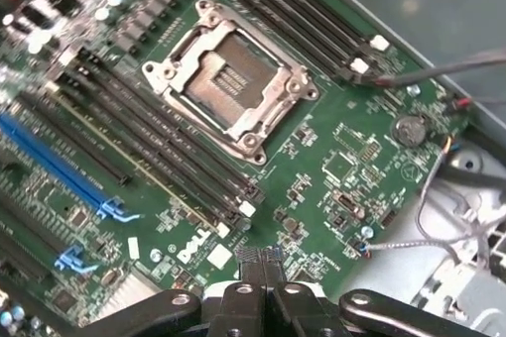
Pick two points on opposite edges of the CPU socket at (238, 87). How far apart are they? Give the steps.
Actual size ≈ 8.4 cm
Endpoints: (181, 40), (280, 121)
Size in pixels = √((280 - 181)² + (121 - 40)²) = 128 px
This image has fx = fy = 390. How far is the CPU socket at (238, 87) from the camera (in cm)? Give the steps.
Distance = focal length × actual size / size in pixels = 390 × 8.4 / 128 = 25.6 cm
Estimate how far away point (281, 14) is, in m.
0.26
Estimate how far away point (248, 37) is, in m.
0.26
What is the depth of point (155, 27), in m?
0.26
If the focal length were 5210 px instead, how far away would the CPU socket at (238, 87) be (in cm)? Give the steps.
Distance = focal length × actual size / size in pixels = 5210 × 8.4 / 128 = 341.9 cm
